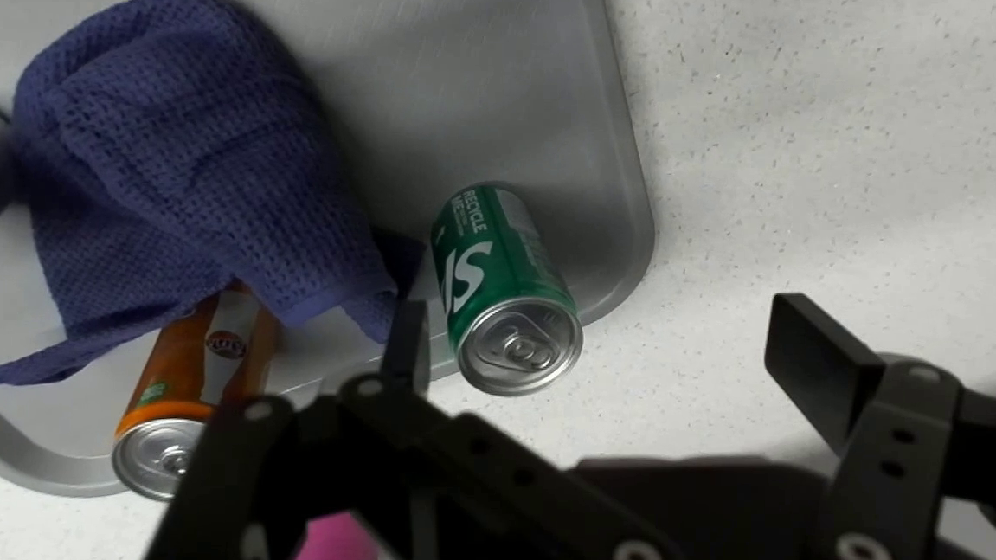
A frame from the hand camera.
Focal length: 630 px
Which side of the orange aluminium can at (215, 347), right or left in the camera view, faces away from the green soda can at (514, 325)?
a: left
b: right
-> a
Suppose the image is cut down the middle and the two halves trade places. Would the purple woven cloth at (187, 191) then sit in the left-hand half?
a: no
b: yes
-> a
Shifting the orange aluminium can at (215, 347) which way, right or left in the camera view, would widen the horizontal gap between it and the green soda can at (514, 325)?
a: right
b: left
-> b
